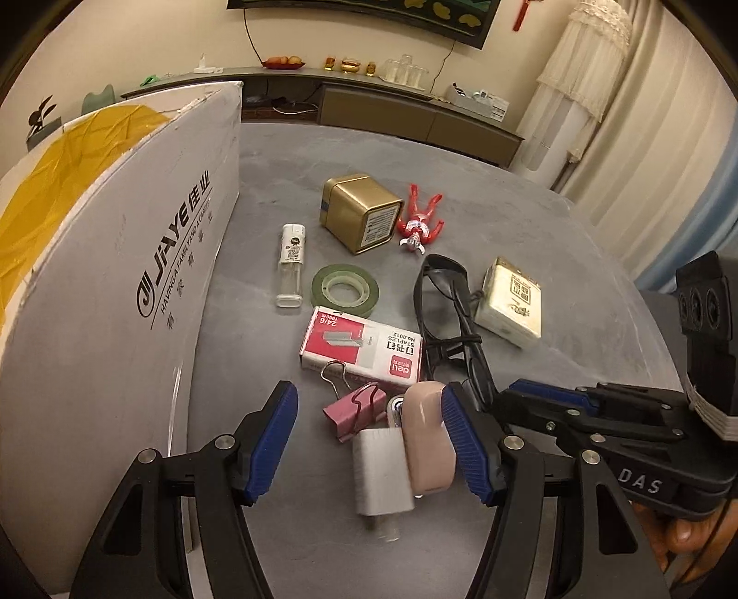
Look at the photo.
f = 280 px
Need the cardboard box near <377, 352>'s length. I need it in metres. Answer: Best guess, 0.070 metres.
